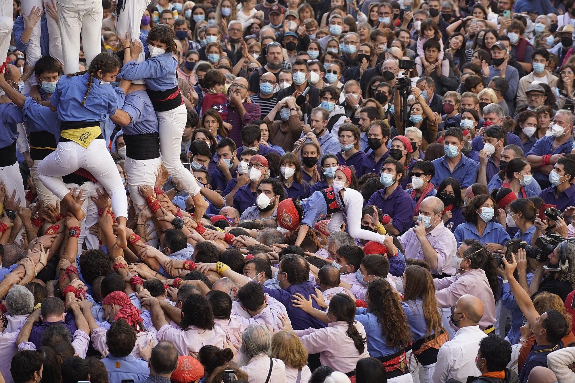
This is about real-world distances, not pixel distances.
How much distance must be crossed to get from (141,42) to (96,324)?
392 cm

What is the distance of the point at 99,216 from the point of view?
44.2 ft

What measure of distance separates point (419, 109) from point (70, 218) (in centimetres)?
738

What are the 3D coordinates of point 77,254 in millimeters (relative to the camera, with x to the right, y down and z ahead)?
(-1915, 579, 13594)

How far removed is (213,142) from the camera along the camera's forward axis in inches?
741

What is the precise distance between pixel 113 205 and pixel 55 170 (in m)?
0.62

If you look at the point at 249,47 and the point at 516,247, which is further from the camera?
the point at 249,47

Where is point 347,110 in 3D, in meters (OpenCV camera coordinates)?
(0.84, -1.13, 20.75)

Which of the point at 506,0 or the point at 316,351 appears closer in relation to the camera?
the point at 316,351

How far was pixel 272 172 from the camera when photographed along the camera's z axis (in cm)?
1772

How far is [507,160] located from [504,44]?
5.91 meters

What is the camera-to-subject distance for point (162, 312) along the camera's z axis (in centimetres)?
1099

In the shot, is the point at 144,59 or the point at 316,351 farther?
the point at 144,59

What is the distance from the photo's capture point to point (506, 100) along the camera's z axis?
21.6 meters

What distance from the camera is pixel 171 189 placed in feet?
54.2

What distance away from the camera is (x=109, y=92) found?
39.4 ft

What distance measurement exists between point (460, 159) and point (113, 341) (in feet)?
27.6

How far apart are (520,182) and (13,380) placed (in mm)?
7514

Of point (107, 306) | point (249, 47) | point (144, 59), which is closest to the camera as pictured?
point (107, 306)

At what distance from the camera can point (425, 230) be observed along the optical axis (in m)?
14.1

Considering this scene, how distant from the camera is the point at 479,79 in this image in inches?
813

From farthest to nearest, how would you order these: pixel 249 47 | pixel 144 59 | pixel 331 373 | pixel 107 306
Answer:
pixel 249 47
pixel 144 59
pixel 107 306
pixel 331 373

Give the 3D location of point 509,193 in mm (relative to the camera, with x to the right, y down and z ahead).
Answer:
(2257, 22, 15172)
